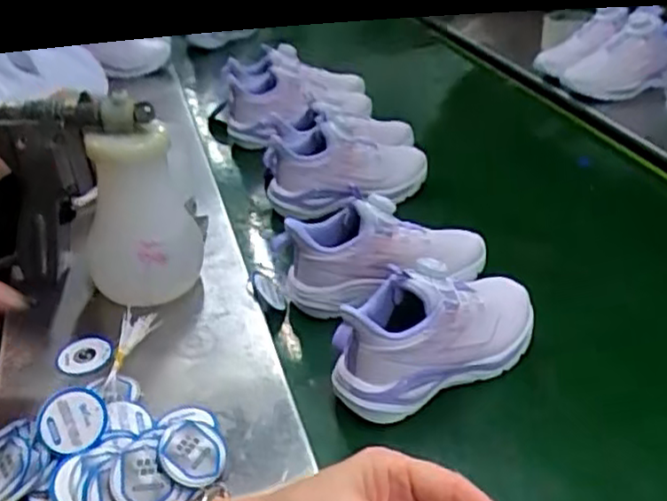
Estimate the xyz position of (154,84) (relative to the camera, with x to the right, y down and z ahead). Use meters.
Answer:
(-0.271, -0.251, 1.073)

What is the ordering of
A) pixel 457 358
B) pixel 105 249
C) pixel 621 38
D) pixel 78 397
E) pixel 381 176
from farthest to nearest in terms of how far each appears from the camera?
1. pixel 621 38
2. pixel 381 176
3. pixel 105 249
4. pixel 457 358
5. pixel 78 397

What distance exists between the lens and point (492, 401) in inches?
22.82

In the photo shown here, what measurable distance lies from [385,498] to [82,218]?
1.777ft

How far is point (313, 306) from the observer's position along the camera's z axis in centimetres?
67.4

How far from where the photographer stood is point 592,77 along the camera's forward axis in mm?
917

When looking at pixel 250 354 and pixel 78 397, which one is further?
pixel 250 354

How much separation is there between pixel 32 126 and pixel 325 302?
29.5cm

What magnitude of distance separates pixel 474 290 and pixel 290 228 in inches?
6.76

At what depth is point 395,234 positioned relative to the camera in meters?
0.64

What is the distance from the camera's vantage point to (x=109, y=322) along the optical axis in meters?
0.69

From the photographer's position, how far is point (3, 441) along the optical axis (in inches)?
19.97

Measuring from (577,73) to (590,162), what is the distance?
11.9cm

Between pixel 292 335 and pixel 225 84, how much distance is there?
18.33 inches

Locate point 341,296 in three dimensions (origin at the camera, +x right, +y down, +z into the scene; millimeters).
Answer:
(8, 42, 651)

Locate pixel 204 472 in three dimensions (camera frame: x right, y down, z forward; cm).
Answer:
(-9.0, 15.4, 49.2)

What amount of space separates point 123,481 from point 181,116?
0.59 meters

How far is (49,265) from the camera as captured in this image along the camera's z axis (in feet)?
2.26

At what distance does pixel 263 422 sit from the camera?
0.55m

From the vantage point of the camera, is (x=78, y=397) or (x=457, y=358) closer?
(x=78, y=397)

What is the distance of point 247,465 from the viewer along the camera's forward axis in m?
0.51

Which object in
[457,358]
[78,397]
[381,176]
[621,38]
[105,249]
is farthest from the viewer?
[621,38]
